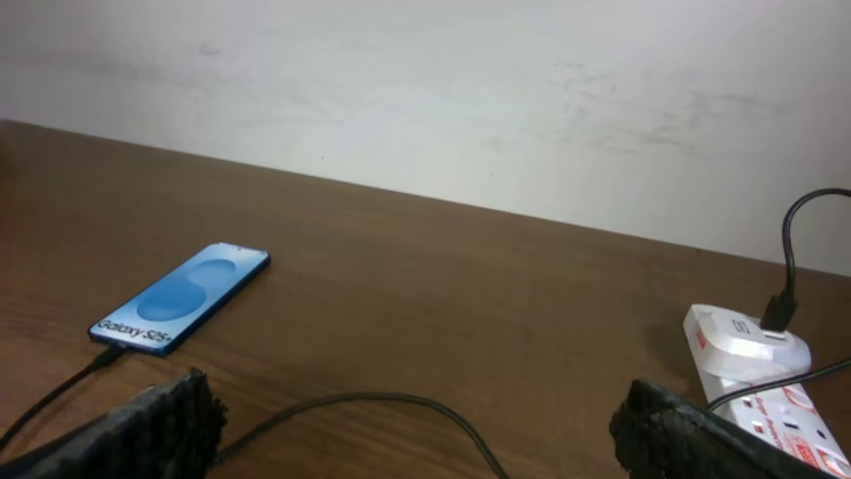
> Is the white adapter at x=746, y=357 less than 72 centimetres from where the fingers end?
yes
> sideways offset the phone at x=154, y=321 vs gripper
I need it in cm.
left by 22.3
> Please estimate how far the phone at x=154, y=321 lies ahead of the gripper tips along its pointing axis. I need it in cm. Number only.
22.1
